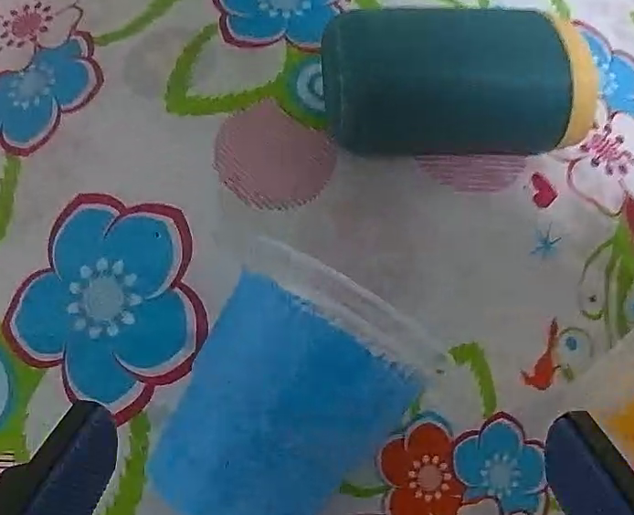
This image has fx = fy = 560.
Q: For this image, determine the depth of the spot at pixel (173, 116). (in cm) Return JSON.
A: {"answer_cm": 24.8}
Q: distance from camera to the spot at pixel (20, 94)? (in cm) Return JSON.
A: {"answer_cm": 25.2}
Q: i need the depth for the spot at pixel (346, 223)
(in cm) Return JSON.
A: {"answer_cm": 23.0}
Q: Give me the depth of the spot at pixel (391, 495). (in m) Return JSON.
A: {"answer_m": 0.190}
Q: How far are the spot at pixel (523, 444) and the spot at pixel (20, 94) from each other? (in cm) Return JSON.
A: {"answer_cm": 28.5}
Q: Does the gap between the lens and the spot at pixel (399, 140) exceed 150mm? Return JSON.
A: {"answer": true}
